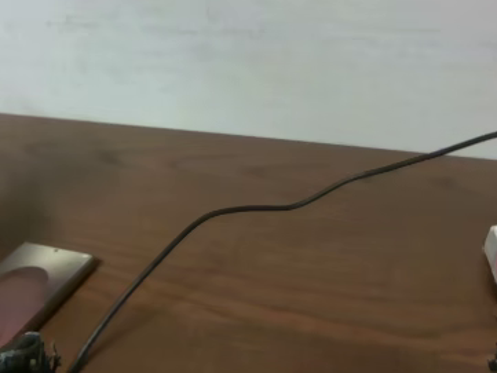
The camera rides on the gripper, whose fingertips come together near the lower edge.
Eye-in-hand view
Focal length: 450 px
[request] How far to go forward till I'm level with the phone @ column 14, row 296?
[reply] Around 21.0 cm
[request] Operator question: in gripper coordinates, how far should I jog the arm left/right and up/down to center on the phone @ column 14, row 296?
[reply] 19.3 cm to the left and 14.3 cm down
